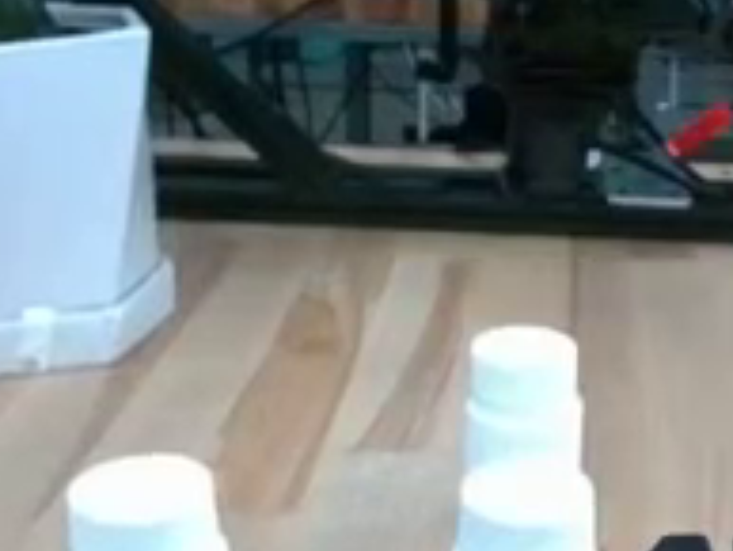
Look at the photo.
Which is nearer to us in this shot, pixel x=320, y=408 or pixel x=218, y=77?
Pixel x=320, y=408

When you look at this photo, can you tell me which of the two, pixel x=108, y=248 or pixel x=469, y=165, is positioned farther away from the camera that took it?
Pixel x=469, y=165

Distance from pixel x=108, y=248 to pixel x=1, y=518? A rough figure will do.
15 centimeters

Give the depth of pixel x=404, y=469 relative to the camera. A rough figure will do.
48 centimeters

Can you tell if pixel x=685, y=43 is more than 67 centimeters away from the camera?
No

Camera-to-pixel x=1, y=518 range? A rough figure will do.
46 centimeters

